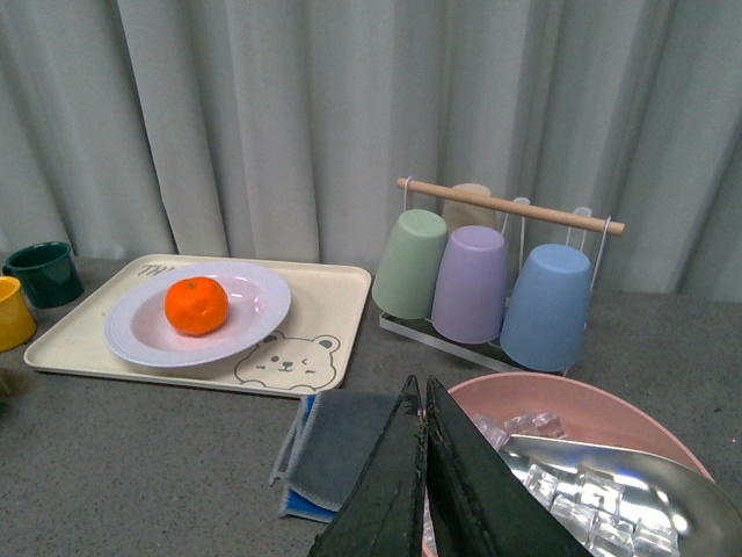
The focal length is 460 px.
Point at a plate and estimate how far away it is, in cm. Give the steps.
Location: (140, 335)
Endpoints: (104, 337), (289, 291)
Span in pixels = sqrt((289 - 104)**2 + (337 - 291)**2) = 191 px
True span ~ 22.1 cm
Distance = focal length * true span / span in pixels = 460 * 22.1 / 191 = 53.2 cm
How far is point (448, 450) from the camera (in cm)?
7.6
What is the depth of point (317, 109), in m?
0.61
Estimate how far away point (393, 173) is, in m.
0.61
